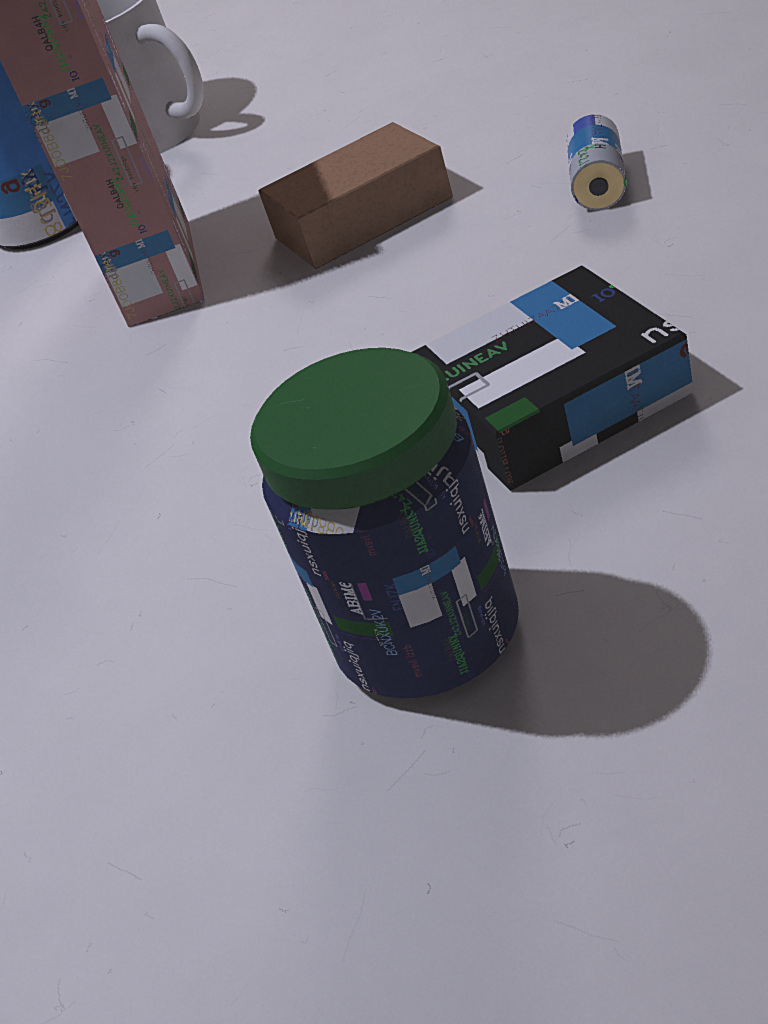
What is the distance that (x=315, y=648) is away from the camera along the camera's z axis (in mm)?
419

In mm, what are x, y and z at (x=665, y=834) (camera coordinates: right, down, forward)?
(77, 88, 332)

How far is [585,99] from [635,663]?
0.410 meters

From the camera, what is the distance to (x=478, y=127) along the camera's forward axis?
68.8cm

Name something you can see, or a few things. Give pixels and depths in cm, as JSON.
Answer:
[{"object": "box", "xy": [356, 193], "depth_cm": 60.6}]

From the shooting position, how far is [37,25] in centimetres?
52.7

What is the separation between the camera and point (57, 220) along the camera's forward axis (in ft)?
2.360

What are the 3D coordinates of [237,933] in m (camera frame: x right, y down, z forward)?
(-0.041, 0.119, 0.344)

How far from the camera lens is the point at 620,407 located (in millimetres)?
453

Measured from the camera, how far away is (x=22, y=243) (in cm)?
72.3

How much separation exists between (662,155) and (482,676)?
335mm

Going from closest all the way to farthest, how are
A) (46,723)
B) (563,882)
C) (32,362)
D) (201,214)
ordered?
(563,882), (46,723), (32,362), (201,214)

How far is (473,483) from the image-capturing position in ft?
1.158

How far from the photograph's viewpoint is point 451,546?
13.80 inches

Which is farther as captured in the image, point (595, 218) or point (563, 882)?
point (595, 218)

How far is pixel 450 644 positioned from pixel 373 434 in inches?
2.96

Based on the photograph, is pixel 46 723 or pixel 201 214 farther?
pixel 201 214

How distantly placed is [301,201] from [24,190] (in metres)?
0.192
